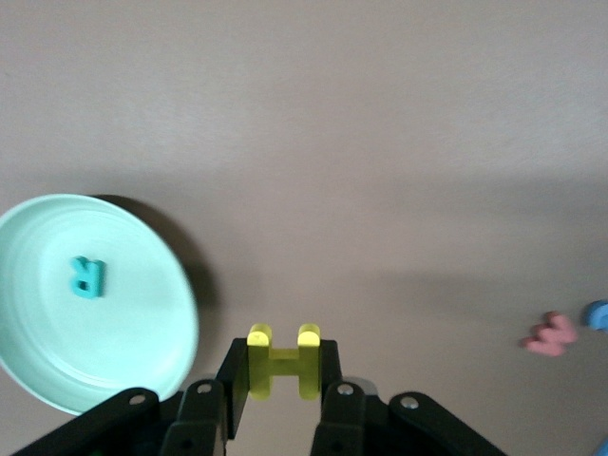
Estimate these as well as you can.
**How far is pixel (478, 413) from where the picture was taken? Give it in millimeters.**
roughly 314 millimeters

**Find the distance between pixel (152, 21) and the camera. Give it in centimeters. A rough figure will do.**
roughly 28 centimeters

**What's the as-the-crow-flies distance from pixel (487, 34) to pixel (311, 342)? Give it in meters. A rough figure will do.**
roughly 0.25 meters

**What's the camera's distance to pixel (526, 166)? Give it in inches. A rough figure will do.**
roughly 11 inches

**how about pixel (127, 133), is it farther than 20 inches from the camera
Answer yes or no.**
no

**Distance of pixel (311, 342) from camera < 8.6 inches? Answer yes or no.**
yes

